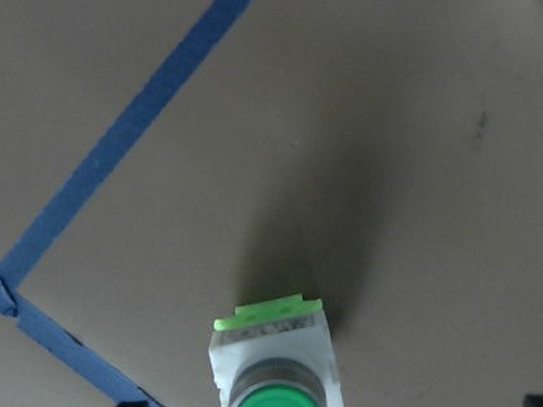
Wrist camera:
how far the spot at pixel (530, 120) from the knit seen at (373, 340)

I'd need a view that shows the knit, and this one doesn't.

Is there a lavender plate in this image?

no

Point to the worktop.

(121, 22)

